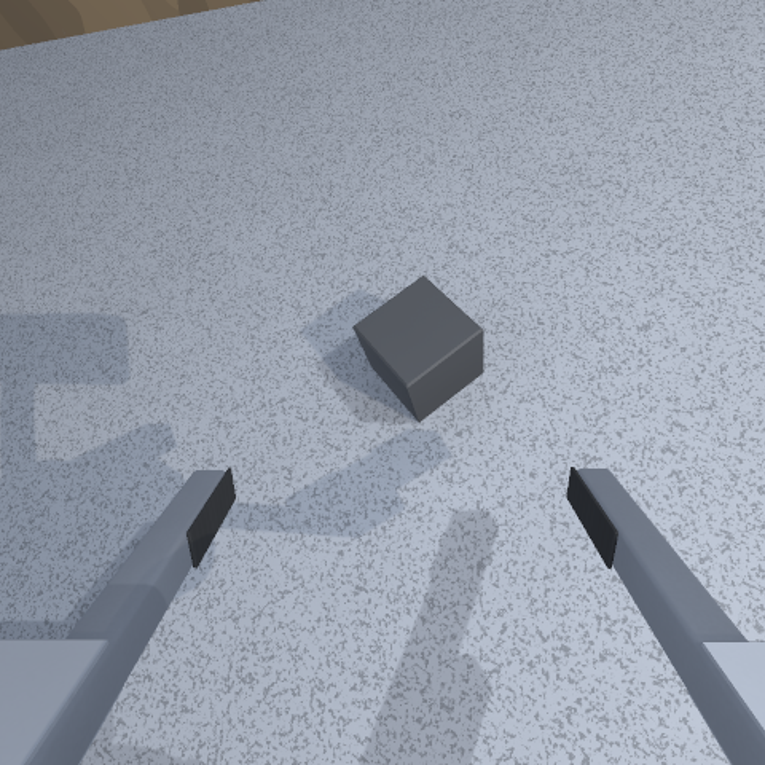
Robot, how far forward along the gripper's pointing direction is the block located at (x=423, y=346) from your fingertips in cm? 5.9 cm
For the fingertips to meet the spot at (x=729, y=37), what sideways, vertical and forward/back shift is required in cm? 21.2 cm to the right, 18.4 cm up, 23.6 cm forward
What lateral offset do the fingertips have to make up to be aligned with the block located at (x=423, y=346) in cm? 1.0 cm to the right
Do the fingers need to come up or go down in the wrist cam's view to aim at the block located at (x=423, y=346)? up
